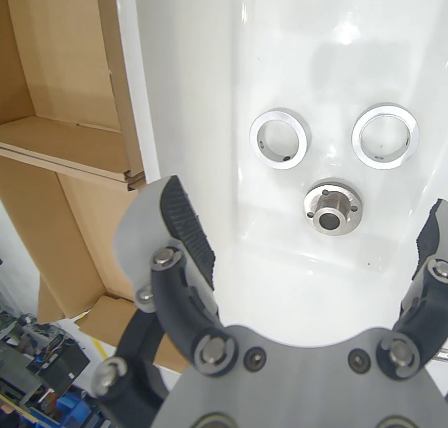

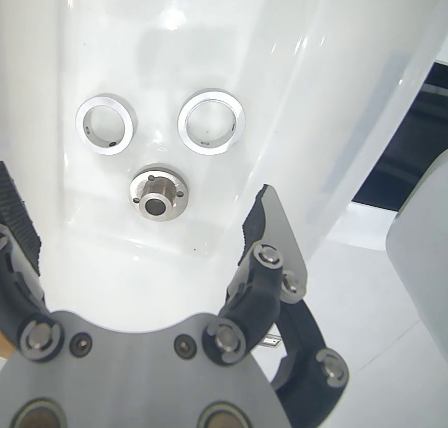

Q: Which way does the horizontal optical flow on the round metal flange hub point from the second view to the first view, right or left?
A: right
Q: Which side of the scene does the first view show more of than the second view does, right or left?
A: left
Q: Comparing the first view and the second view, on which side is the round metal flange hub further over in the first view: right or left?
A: right
